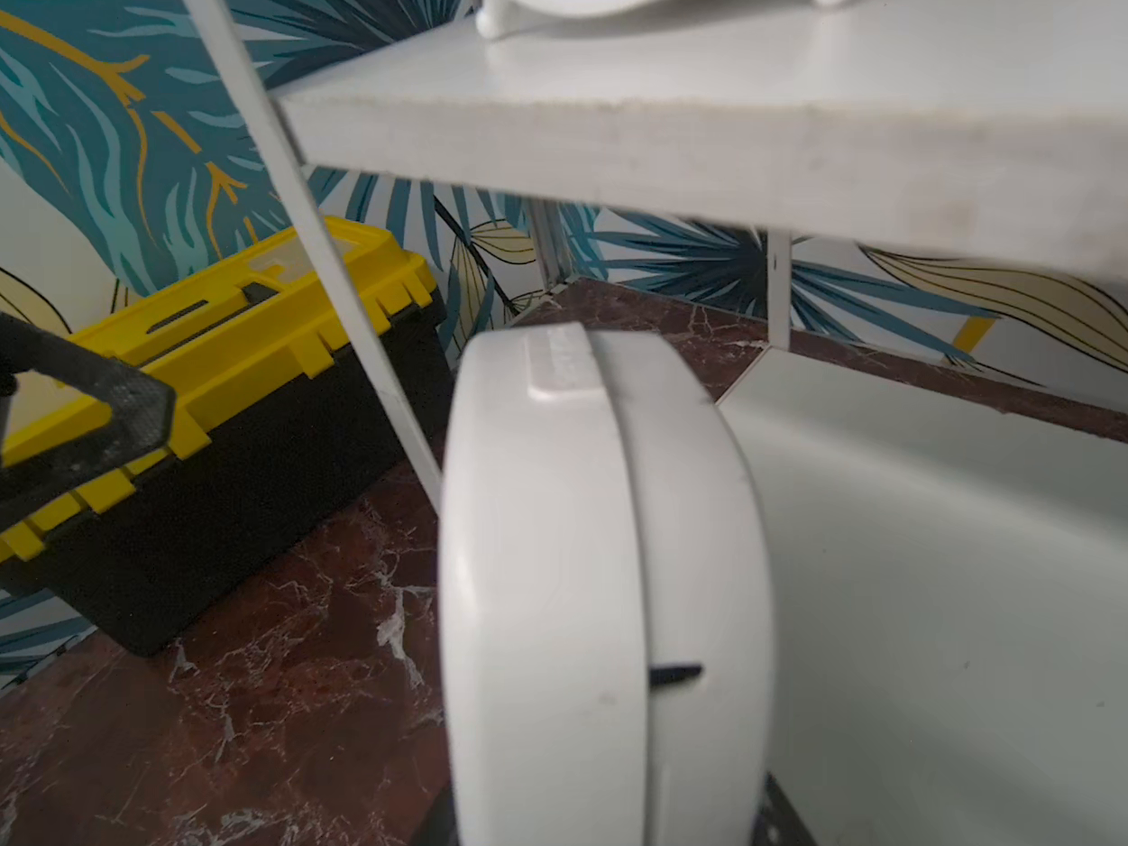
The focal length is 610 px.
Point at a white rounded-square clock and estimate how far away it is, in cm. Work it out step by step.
Pixel: (596, 596)
Opposite edges: (441, 655), (776, 634)
Span in the image = √((776 - 441)² + (655 - 634)²) = 336 px
Physical span ≈ 3.9 cm
Depth = focal length · physical span / span in the image = 610 · 3.9 / 336 = 7.1 cm
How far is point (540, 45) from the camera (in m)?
0.095
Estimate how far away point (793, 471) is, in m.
0.260
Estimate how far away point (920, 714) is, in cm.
18.1
